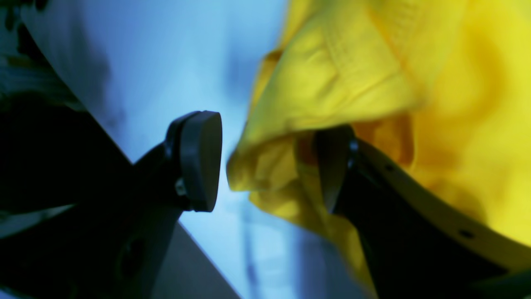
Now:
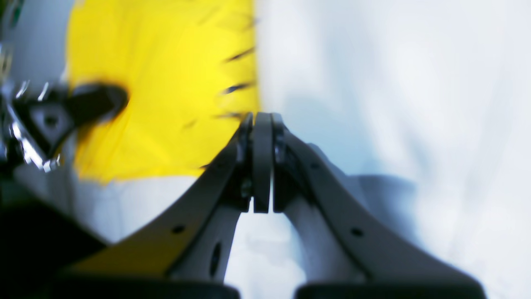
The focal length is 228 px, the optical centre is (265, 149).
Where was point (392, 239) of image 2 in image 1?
on the gripper
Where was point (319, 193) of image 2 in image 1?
on the gripper
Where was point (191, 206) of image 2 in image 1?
on the gripper
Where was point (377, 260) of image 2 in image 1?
on the gripper
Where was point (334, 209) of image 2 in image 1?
on the gripper
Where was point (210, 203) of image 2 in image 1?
on the gripper
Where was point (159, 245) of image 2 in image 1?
on the gripper
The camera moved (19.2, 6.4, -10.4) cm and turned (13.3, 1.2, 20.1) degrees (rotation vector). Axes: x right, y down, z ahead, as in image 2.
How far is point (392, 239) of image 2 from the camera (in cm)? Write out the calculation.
In image 1: it moves with the camera, so can't triangulate
Depth by eye ≈ 5.6 cm
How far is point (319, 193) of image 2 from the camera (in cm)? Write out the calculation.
In image 1: it moves with the camera, so can't triangulate
Depth by eye ≈ 7.1 cm
